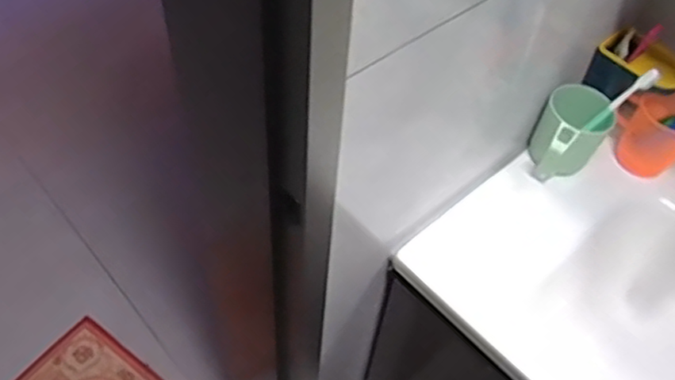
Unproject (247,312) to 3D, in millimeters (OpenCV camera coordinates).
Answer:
(-213, 292, 1476)

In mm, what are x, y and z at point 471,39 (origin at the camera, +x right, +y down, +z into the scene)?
(183, -206, 832)

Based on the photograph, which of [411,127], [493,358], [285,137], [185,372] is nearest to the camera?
[285,137]

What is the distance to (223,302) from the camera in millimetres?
1507

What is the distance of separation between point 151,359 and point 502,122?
3.541ft

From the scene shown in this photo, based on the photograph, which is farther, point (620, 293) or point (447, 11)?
point (620, 293)

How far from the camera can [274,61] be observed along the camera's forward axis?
427 mm

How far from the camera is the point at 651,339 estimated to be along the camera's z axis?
0.87 meters

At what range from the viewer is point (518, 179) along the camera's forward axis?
877mm

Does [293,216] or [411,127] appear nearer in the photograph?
[293,216]

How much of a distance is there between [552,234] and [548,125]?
0.515ft

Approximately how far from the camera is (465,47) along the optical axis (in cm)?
82.5

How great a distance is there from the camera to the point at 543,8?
84.3 cm

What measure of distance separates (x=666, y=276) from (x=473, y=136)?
1.124 feet

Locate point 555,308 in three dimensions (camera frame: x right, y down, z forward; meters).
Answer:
(0.304, 0.166, 0.861)

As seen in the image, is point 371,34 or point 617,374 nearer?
point 371,34

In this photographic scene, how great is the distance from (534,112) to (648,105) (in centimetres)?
15.4

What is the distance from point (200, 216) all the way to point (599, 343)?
1.04 metres

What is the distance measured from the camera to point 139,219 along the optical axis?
166.6 centimetres

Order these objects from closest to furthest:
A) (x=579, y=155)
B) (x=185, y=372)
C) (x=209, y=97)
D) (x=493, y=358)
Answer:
(x=209, y=97) → (x=493, y=358) → (x=579, y=155) → (x=185, y=372)

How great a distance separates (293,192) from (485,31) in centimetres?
45.3

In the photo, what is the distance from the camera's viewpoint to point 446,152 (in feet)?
2.71

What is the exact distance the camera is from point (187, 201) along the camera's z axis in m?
1.66
